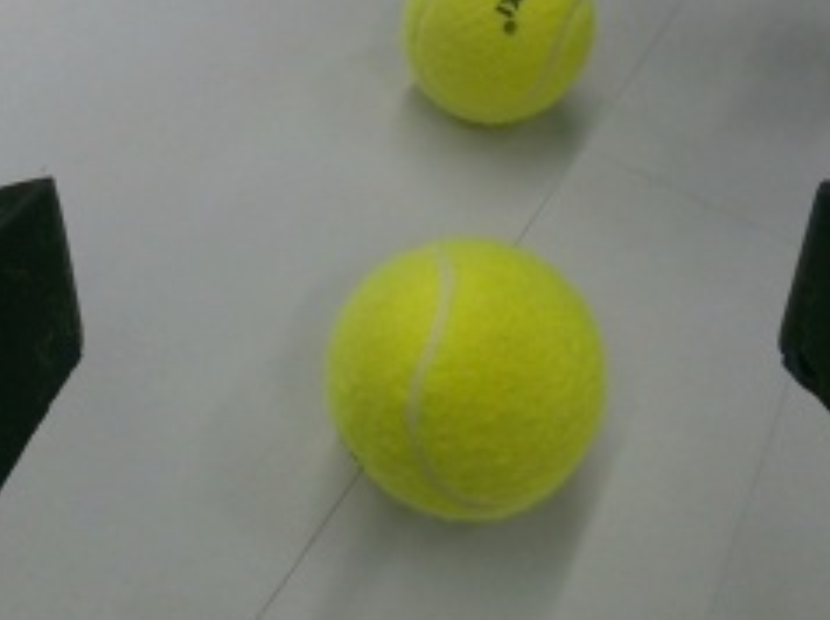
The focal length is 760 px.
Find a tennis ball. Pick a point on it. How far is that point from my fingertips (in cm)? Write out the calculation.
Where the fingertips would meet: at (414, 243), depth ≈ 10.8 cm
Tennis ball: at (467, 352), depth ≈ 15.5 cm
Forward = object depth - fingertip depth = 15.5 - 10.8 = 4.7 cm
Right of the fingertips ≈ 1.3 cm
Down from the fingertips ≈ 2.0 cm
Distance = √(forward² + right² + down²) = √(4.7² + 1.3² + 2.0²) = 5.3 cm
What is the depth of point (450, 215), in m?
0.26
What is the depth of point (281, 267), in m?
0.24
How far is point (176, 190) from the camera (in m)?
0.26
